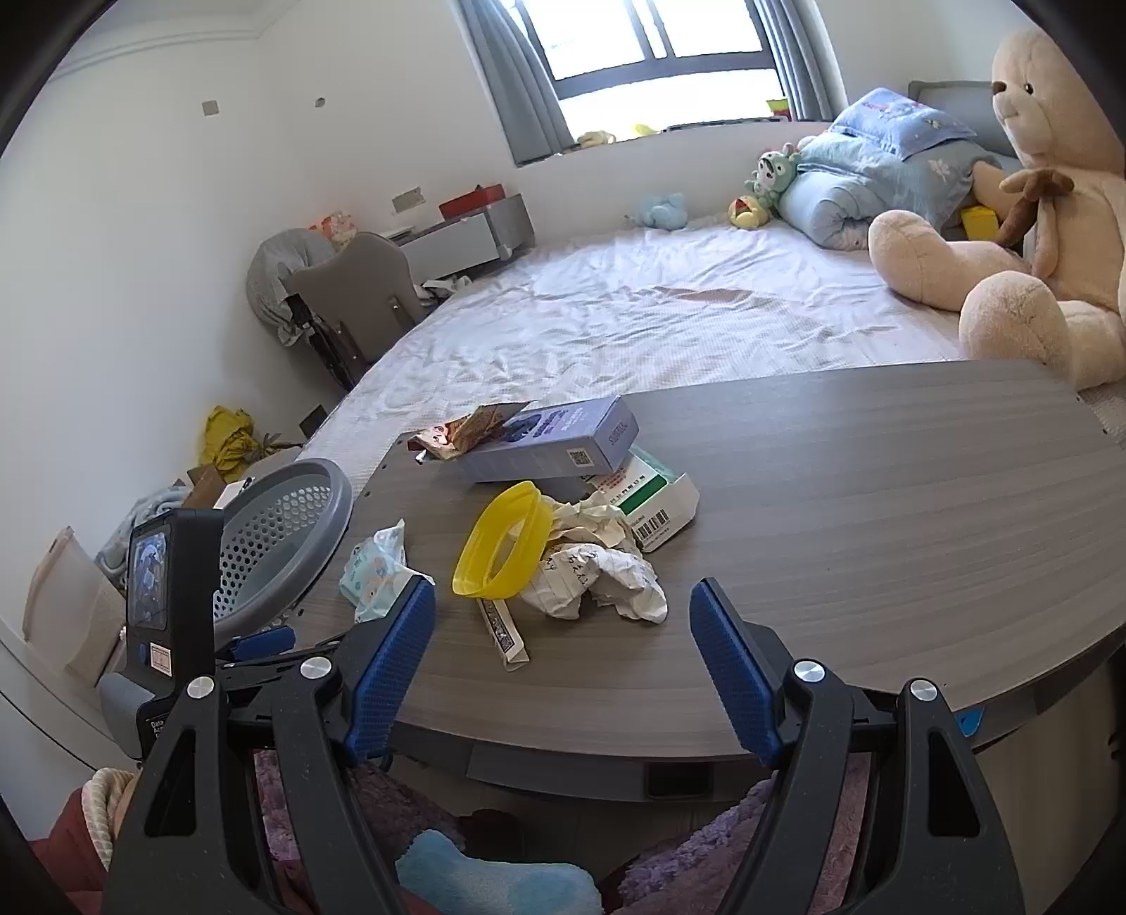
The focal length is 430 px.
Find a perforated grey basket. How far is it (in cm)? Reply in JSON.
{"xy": [283, 528], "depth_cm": 50.4}
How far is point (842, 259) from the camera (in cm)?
81.8
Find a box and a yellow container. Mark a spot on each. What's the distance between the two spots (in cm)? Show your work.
Box: at (588, 436), depth ≈ 25.6 cm
Yellow container: at (475, 573), depth ≈ 25.5 cm
Gap in the image plane ≈ 10.7 cm
Depth gap = 25.6 - 25.5 = 0.1 cm
Total distance = sqrt(gap in the image plane^2 + depth gap^2) = sqrt(10.7^2 + 0.1^2) = 10.7 cm
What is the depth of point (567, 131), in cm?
144.2
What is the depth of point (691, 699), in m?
0.182
